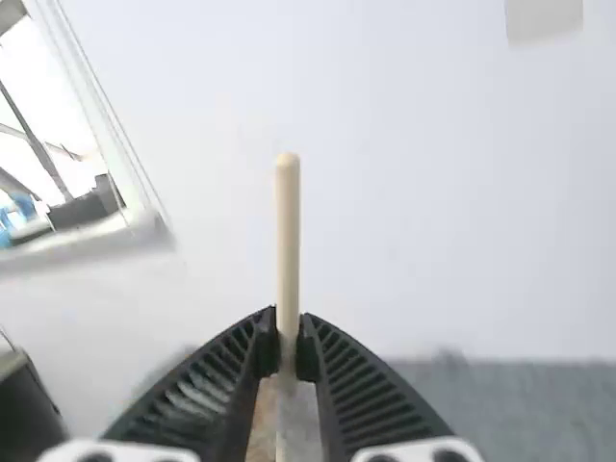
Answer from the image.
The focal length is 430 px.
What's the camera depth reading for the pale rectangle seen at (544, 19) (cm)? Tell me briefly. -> Around 39.2 centimetres.
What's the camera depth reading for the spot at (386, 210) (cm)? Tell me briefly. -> Around 53.7 centimetres.
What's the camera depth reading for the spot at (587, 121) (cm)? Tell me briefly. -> Around 40.8 centimetres.
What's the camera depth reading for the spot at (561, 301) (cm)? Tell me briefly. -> Around 49.6 centimetres.
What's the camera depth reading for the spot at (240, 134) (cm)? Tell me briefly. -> Around 57.7 centimetres.
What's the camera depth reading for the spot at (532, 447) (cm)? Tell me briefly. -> Around 41.2 centimetres.
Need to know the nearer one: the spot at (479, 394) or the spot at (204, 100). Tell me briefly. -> The spot at (479, 394) is nearer.
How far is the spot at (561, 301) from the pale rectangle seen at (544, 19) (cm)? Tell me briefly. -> They're about 30.0 centimetres apart.
